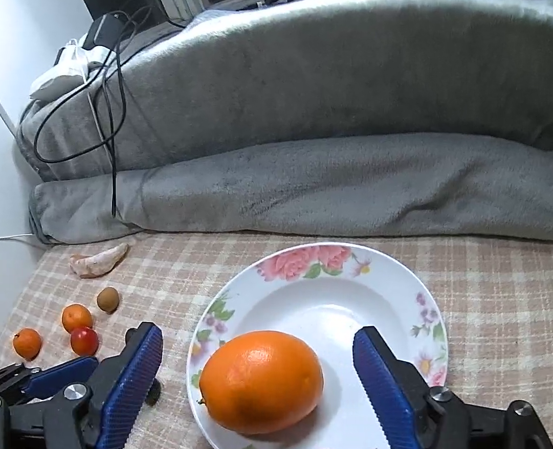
Which object lies further away from the lens, the white floral plate near column 324, row 303 or the large orange near column 261, row 388?
[a] the white floral plate
[b] the large orange
Answer: a
For the spot at column 446, row 215 and the spot at column 62, row 256, which is farther from the camera?
[a] the spot at column 446, row 215
[b] the spot at column 62, row 256
Answer: b
Say the depth of the spot at column 44, row 353.
[a] 17.4in
[b] 11.1in
Answer: b
How far would I have to move to get from the spot at column 62, row 256 to the spot at column 147, row 185 in a straight line?
[a] 19.6in
[b] 13.0in
[c] 8.7in
[d] 29.6in
Answer: c
I want to know how far the spot at column 267, row 366 is from the camera.
[a] 2.9in
[b] 6.2in
Answer: b
